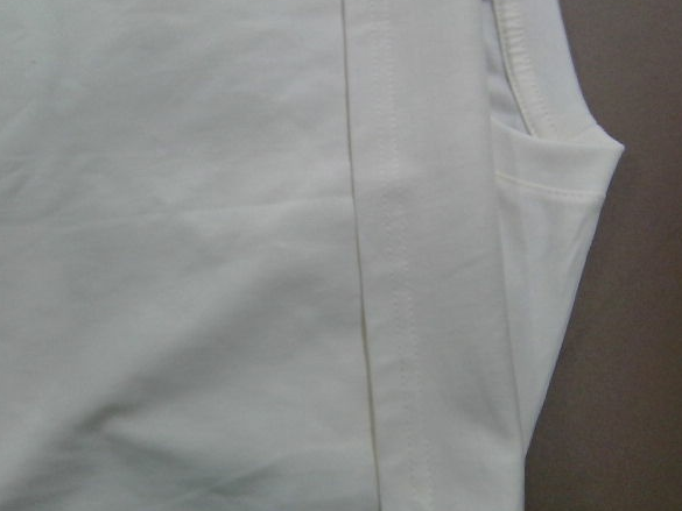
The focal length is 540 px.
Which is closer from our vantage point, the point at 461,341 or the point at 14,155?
the point at 461,341

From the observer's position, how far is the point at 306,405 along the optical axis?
0.719 ft

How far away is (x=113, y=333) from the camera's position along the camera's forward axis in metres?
0.225

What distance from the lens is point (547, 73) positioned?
0.764 feet

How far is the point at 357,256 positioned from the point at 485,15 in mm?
120

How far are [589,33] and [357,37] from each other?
0.333 feet

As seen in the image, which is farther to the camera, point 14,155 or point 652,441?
point 14,155

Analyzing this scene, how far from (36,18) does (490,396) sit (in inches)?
10.25

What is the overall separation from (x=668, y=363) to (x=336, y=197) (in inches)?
6.03

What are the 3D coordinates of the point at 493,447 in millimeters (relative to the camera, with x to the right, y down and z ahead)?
(61, 77, 215)

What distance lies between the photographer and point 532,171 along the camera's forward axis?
8.98 inches

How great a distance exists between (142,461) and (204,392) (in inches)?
1.42

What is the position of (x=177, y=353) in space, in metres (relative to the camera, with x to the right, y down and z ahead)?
(-0.067, 0.040, 0.222)

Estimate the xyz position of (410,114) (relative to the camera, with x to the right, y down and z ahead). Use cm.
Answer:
(3.0, -6.1, 23.3)

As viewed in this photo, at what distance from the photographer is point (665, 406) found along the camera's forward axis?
218 mm

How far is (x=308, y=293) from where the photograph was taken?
8.87 inches

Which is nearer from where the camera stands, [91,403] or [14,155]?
[91,403]

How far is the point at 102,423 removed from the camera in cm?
21.7

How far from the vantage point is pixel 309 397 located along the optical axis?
0.220 meters

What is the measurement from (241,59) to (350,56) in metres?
0.048

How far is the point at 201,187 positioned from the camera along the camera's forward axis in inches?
9.16
